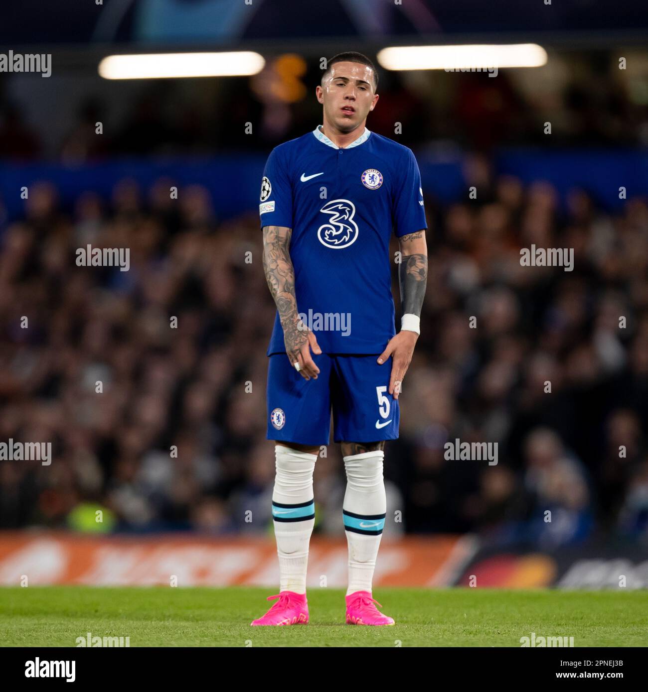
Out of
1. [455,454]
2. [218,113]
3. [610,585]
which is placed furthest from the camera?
[218,113]

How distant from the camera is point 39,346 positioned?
1360 centimetres

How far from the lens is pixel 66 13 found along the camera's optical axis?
10805 millimetres

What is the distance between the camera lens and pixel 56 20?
10836mm

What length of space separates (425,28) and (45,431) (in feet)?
19.1

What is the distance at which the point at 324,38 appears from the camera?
35.6 ft

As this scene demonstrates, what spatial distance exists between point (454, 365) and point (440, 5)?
356 cm

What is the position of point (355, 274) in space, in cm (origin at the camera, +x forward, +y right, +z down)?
(554, 15, -34)

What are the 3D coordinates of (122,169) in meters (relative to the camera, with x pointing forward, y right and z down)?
(14.48, -2.53, -2.22)

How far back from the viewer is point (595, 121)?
13883 millimetres

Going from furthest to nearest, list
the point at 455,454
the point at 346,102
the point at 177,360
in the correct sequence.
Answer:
the point at 177,360 > the point at 455,454 > the point at 346,102

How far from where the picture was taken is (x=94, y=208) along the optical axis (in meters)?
14.1

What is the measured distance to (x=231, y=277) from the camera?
13.3 metres

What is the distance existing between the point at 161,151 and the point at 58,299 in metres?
2.50

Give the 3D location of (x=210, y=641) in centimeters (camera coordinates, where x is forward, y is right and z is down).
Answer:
(461, -45, 118)

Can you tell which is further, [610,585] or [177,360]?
[177,360]

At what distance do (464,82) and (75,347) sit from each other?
18.7 feet

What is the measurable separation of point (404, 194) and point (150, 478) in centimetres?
688

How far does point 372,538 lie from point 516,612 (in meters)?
1.33

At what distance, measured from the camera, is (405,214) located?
5695 mm

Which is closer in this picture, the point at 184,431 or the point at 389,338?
the point at 389,338

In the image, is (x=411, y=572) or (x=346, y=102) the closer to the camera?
(x=346, y=102)

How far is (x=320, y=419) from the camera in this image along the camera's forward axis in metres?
5.43
